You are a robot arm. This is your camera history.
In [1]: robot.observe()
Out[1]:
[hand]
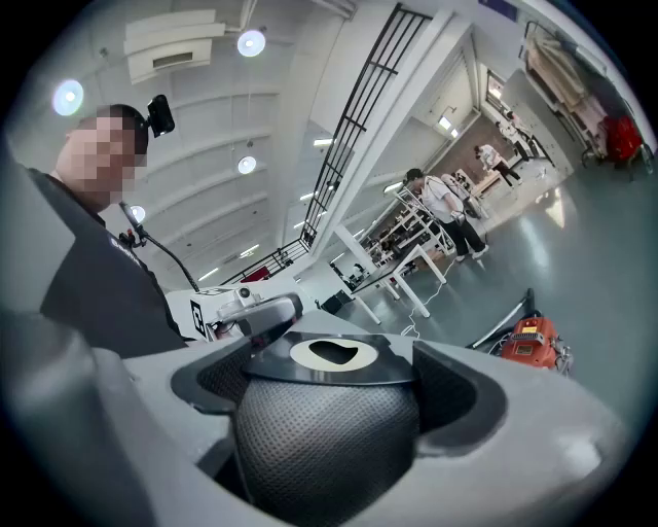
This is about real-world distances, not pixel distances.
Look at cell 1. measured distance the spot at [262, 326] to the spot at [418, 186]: 2.39 m
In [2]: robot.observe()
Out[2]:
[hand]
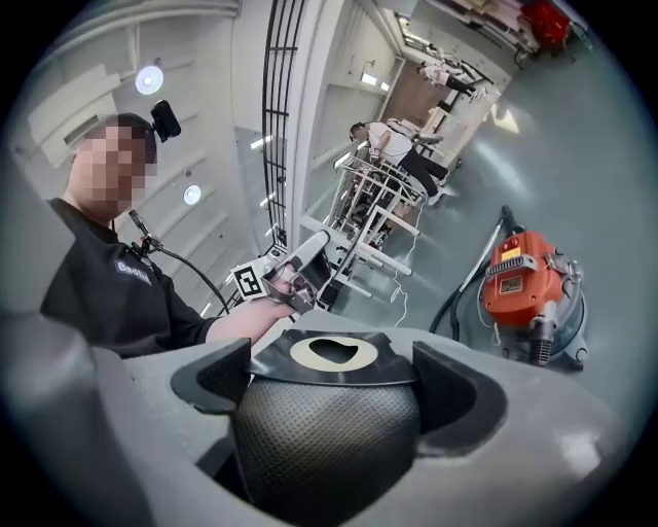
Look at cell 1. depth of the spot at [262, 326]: 0.16 m
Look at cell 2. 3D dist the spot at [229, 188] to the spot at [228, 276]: 4.38 m
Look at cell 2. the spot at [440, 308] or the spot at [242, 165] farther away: The spot at [242, 165]
